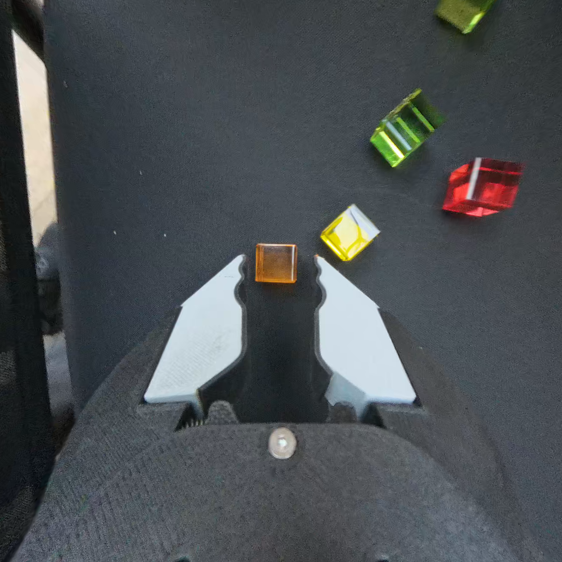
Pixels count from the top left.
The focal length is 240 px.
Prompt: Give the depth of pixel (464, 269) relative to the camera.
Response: 16.0 centimetres

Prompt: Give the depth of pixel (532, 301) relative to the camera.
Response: 15.9 centimetres

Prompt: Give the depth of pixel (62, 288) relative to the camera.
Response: 20.0 centimetres

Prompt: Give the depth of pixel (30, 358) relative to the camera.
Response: 17.3 centimetres

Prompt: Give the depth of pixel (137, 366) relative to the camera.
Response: 7.0 centimetres

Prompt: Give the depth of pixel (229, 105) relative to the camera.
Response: 16.2 centimetres

